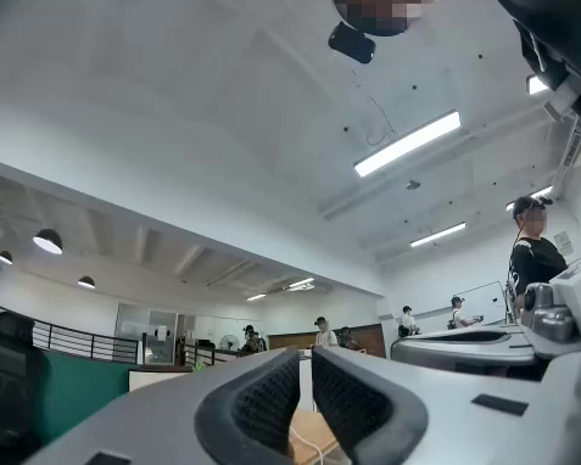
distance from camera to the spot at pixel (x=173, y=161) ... 5 feet
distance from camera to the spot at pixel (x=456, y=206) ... 10 feet
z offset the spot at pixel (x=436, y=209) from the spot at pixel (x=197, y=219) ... 6 feet
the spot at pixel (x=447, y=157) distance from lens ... 7 feet
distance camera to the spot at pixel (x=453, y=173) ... 8 feet
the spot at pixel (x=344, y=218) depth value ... 12 feet
